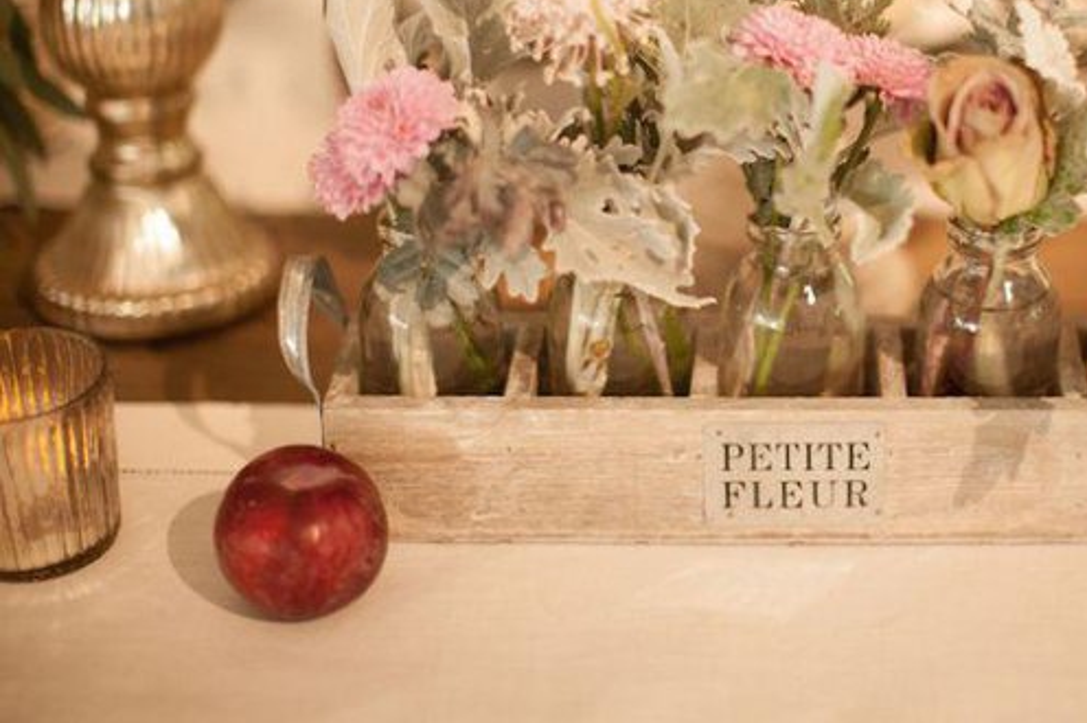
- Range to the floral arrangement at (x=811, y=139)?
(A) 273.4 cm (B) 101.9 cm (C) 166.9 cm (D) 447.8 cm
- B
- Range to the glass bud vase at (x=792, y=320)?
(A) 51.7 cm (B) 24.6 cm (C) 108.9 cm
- C
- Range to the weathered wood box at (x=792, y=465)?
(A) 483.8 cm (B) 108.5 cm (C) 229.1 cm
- B
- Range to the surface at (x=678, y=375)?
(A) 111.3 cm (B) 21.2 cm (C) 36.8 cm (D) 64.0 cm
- A
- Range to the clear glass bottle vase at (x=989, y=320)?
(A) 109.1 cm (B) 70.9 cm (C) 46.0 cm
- A
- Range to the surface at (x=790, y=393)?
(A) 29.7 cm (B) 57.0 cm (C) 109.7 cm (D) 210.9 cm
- C
